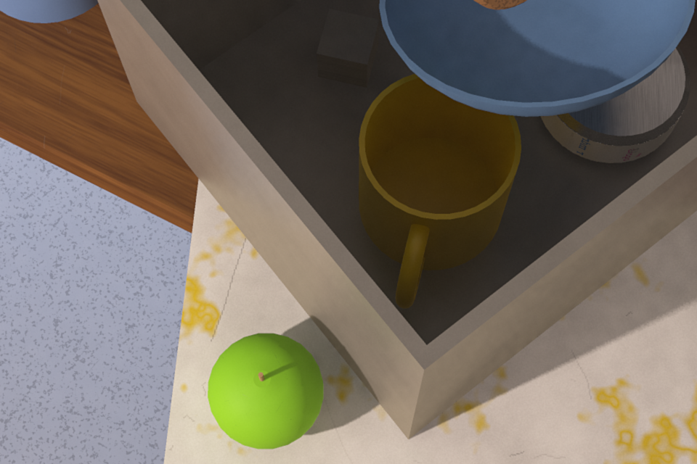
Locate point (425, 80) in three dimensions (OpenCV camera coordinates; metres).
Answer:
(0.038, -0.075, 0.617)

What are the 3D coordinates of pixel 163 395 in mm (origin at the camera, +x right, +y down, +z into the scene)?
(-239, 211, 1614)

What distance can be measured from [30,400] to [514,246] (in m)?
1.049

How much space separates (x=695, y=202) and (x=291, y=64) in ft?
0.823

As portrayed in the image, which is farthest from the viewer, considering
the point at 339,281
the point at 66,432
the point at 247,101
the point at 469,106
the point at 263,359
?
the point at 66,432

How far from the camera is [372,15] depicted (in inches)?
30.26

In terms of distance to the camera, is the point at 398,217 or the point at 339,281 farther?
the point at 398,217

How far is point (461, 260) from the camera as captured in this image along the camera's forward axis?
70.8cm

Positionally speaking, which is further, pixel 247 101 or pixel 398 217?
pixel 247 101

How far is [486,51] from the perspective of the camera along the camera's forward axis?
667 mm

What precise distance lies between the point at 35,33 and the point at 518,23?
300mm

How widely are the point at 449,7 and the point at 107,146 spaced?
22.0 cm

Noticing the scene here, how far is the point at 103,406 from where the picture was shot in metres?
1.610

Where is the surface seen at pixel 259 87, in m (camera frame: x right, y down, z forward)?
(-0.054, -0.087, 0.753)

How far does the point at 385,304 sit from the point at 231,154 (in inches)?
4.50

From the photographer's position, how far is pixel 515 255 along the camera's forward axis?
2.352 ft

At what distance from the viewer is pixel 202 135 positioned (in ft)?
2.060

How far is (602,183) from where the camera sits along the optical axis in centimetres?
73.1

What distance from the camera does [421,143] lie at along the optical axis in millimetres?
736

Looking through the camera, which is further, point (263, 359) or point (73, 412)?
point (73, 412)

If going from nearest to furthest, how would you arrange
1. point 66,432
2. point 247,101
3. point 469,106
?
point 469,106
point 247,101
point 66,432

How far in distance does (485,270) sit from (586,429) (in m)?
0.105

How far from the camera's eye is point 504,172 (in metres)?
0.695
